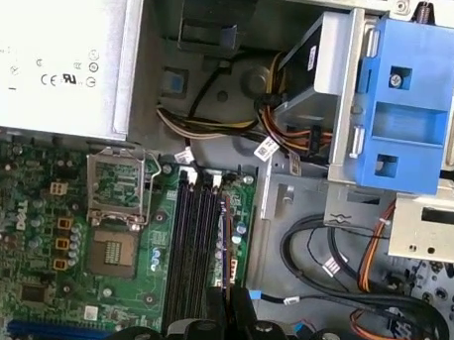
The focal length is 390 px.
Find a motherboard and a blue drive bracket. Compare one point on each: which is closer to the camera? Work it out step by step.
Motherboard: at (82, 223), depth: about 34.9 cm
Blue drive bracket: at (406, 81), depth: about 19.4 cm
Comparison: 19.4 < 34.9
Closer: blue drive bracket
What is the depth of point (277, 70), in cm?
31.1
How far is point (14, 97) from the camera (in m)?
0.200
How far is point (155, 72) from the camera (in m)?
0.286
